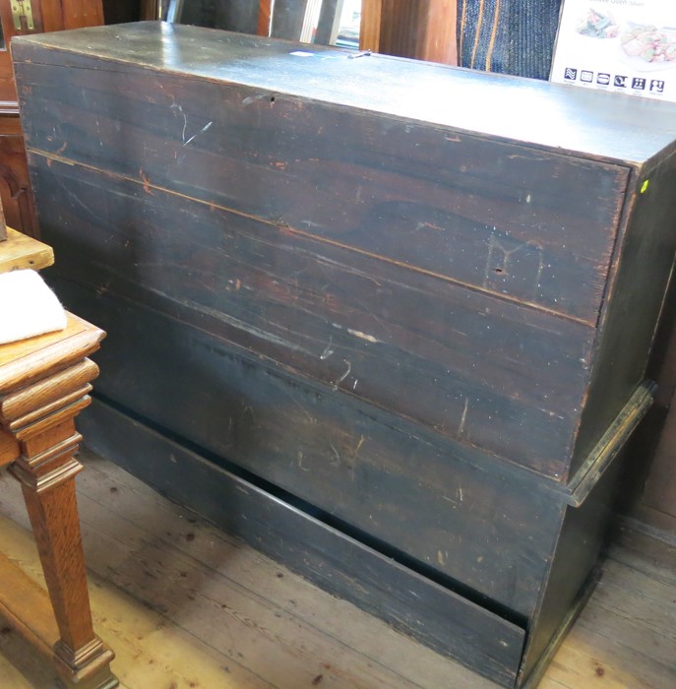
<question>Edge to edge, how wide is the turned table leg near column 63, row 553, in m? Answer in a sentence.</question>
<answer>The real-world width of the turned table leg near column 63, row 553 is close to 0.07 m.</answer>
